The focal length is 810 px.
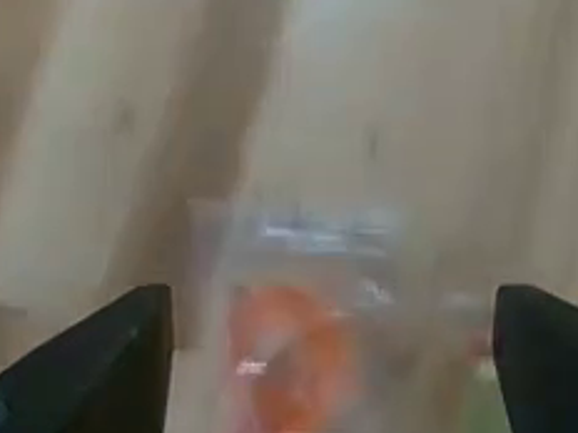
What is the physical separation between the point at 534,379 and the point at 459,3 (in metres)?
0.09

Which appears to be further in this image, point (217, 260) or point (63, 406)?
point (217, 260)

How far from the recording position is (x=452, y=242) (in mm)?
160

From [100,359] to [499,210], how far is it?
103 millimetres

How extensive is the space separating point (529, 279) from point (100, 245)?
0.276ft

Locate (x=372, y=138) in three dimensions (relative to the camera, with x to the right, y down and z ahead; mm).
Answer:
(16, -16, 159)

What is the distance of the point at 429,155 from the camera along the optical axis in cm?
16.0

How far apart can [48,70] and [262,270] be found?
0.06m

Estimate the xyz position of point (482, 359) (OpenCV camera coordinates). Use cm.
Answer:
(3.8, 2.8, 16.0)

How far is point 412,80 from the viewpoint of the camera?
0.525 ft

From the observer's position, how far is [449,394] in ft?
0.52

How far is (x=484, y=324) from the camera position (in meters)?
0.16

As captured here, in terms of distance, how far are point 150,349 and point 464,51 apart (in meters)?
0.10

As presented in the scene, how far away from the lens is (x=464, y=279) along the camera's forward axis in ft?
0.53

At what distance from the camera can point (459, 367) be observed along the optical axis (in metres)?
0.16

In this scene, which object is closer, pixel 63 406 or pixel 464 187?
pixel 63 406

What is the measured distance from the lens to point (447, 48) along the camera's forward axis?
0.528ft

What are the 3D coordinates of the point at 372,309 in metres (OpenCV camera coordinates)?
(0.016, 0.018, 0.158)

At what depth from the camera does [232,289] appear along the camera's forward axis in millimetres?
156

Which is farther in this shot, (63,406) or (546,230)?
(546,230)

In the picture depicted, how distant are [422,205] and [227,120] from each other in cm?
4.2
